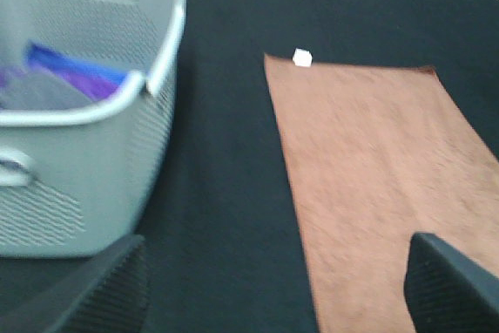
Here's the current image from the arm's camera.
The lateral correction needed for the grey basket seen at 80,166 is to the left.
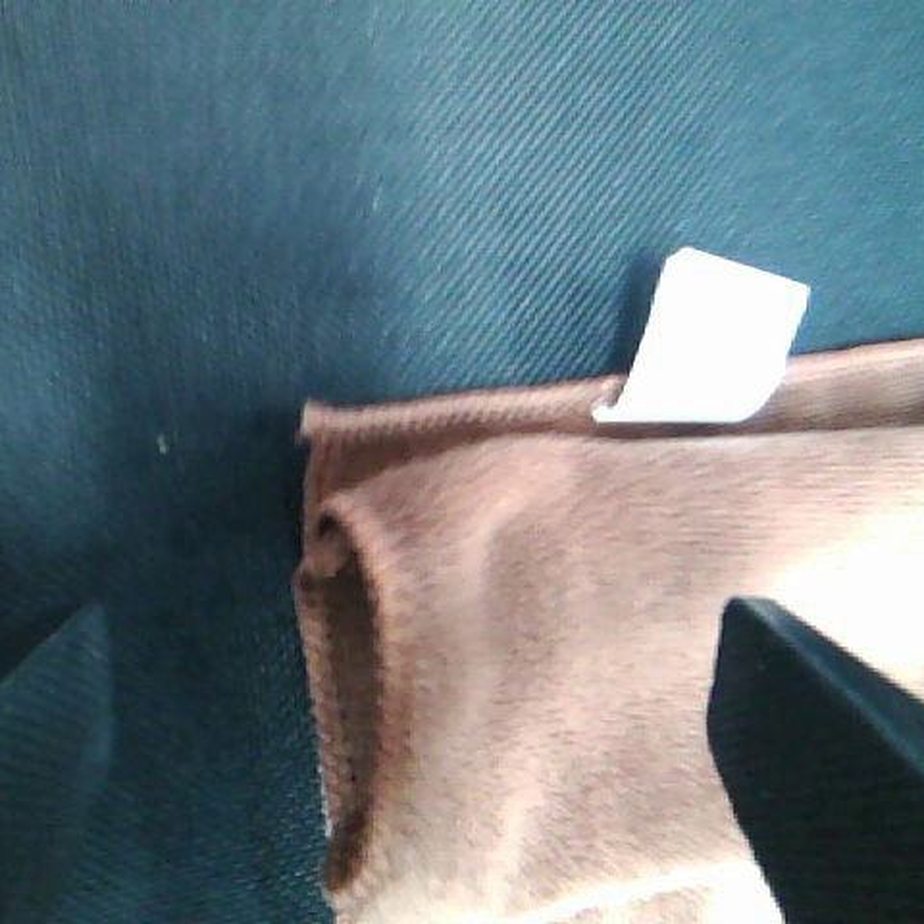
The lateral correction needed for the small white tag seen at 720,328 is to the right.
